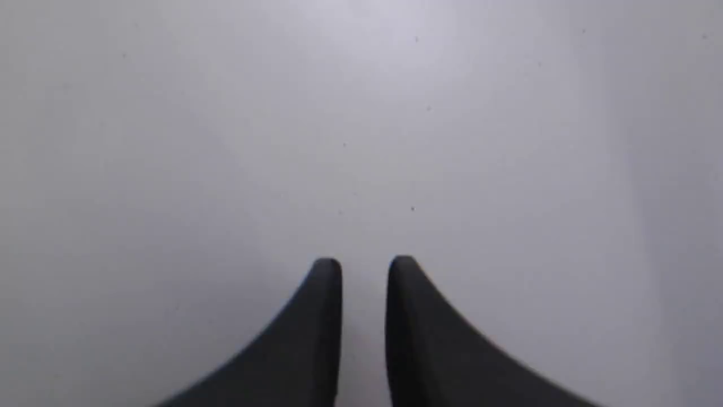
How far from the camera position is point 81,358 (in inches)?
6.98

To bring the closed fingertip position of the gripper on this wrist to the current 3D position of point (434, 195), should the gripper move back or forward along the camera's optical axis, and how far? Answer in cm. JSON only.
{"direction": "forward", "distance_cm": 4.7}

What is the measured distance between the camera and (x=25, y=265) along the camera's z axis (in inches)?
6.81

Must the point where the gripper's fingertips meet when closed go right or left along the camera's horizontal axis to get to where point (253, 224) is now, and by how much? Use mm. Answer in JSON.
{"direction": "left", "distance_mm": 36}

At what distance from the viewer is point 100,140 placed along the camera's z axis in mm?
169

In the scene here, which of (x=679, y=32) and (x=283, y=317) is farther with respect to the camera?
(x=679, y=32)

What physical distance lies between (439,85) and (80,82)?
0.381 ft

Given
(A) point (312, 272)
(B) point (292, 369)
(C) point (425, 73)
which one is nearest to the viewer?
(B) point (292, 369)

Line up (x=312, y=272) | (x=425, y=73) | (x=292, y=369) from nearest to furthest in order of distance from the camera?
1. (x=292, y=369)
2. (x=312, y=272)
3. (x=425, y=73)

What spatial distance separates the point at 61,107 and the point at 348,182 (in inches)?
3.81

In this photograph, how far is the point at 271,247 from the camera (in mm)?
172

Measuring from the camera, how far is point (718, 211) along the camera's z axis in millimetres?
172

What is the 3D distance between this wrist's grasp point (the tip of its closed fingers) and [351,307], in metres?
0.057

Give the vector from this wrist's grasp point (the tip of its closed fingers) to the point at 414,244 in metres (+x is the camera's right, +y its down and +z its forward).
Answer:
(0.018, -0.005, 0.051)

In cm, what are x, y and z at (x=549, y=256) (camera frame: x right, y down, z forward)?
(6.6, 2.8, 17.5)

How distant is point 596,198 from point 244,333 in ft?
0.421

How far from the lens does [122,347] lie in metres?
0.177

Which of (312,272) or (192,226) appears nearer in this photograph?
(312,272)

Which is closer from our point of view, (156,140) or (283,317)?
(283,317)

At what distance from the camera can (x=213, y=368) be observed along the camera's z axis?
17.9 cm

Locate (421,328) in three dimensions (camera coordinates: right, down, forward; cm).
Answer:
(1.1, 2.5, 8.4)

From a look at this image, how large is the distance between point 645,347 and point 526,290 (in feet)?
0.155

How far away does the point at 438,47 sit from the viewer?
16.3 cm

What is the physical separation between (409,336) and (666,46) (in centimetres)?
13.9

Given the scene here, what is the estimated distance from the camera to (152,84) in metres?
0.166

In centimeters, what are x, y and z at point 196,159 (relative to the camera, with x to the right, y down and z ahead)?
(-5.3, -0.5, 16.9)

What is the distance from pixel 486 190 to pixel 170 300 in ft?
0.372
